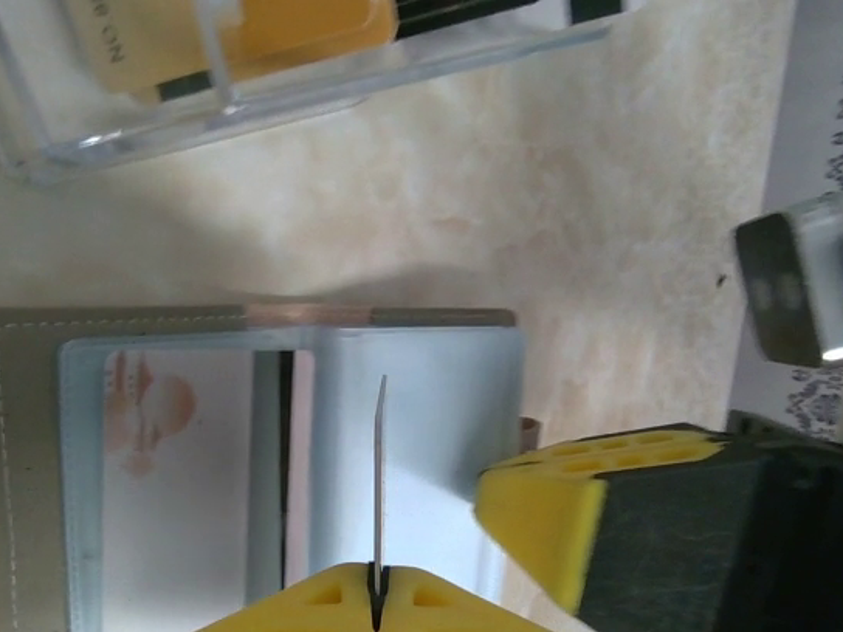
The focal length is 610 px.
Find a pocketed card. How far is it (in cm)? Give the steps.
Pixel: (177, 403)
Edge pixels: (102, 522), (246, 524)
Size in pixels = sqrt((246 - 102)**2 + (524 - 522)**2) = 144 px
Actual size ~ 3.4 cm
Depth = focal length * actual size / size in pixels = 610 * 3.4 / 144 = 14.4 cm
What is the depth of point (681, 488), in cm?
13.9
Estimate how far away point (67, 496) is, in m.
0.124
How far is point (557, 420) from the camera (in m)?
0.296
